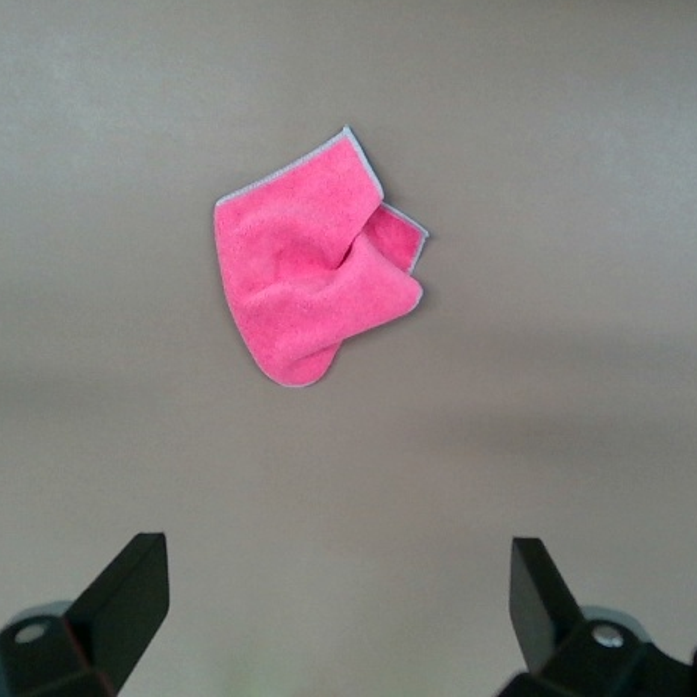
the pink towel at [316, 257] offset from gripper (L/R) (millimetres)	47 to the left
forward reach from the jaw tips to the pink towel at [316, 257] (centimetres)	38.8
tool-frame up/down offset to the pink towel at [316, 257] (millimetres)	88 up
